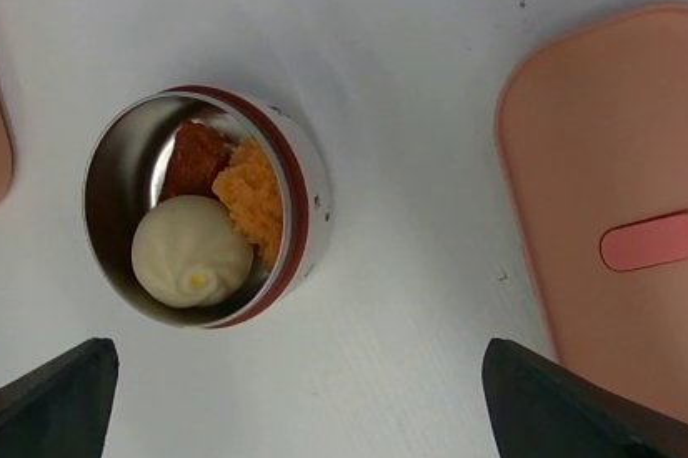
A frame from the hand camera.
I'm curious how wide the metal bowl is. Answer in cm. Roughly 12.0 centimetres.
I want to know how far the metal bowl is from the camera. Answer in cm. Approximately 33.2 centimetres.
